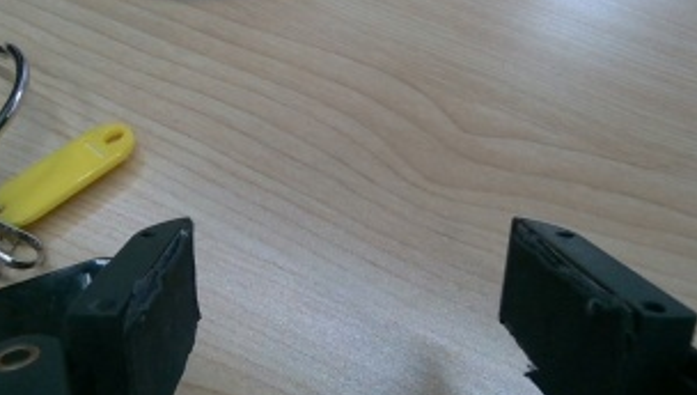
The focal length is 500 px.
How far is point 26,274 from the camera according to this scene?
0.427 feet

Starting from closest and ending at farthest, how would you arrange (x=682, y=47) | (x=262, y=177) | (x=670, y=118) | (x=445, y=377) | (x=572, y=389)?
1. (x=572, y=389)
2. (x=445, y=377)
3. (x=262, y=177)
4. (x=670, y=118)
5. (x=682, y=47)

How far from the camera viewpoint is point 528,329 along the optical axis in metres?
0.09

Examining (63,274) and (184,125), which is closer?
(63,274)

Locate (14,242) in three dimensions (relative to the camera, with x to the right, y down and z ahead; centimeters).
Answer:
(-9.5, 1.3, 13.3)

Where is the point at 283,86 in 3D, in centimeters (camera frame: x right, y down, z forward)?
(-2.4, -3.9, 17.8)

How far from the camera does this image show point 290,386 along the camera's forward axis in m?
0.12

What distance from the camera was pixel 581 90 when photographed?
0.616ft

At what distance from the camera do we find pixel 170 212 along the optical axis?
0.479ft

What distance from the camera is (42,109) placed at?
16.4 cm

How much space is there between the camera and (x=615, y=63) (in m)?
0.20

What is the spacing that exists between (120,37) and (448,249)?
14.3 cm

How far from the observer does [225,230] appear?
14.5 centimetres

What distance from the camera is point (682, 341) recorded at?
0.226 feet

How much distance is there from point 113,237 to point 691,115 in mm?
197

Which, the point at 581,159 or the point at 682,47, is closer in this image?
the point at 581,159

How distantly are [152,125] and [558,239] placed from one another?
0.13m

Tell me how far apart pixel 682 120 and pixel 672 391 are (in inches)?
5.64

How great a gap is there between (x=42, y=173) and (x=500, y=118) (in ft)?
0.49

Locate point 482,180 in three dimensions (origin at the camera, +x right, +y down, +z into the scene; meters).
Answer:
(0.042, -0.005, 0.162)

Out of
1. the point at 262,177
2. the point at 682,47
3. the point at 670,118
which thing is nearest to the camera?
the point at 262,177

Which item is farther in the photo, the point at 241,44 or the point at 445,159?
the point at 241,44

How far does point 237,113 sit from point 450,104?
0.07m
